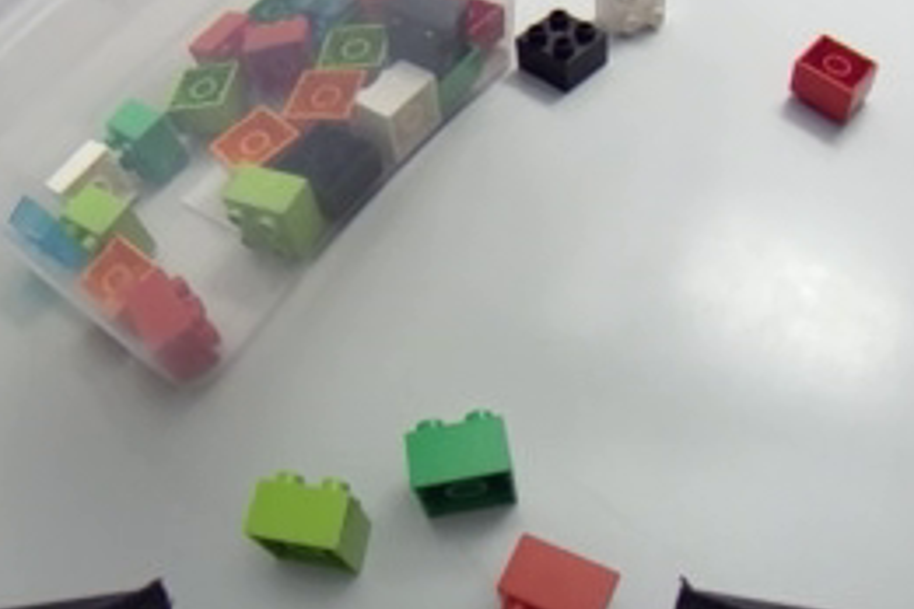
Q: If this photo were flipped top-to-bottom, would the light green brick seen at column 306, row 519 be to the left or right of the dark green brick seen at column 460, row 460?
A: Left.
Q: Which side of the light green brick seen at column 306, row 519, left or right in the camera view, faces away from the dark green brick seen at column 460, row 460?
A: Left.
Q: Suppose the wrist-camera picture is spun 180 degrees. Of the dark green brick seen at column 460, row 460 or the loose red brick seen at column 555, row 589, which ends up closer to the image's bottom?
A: The dark green brick.
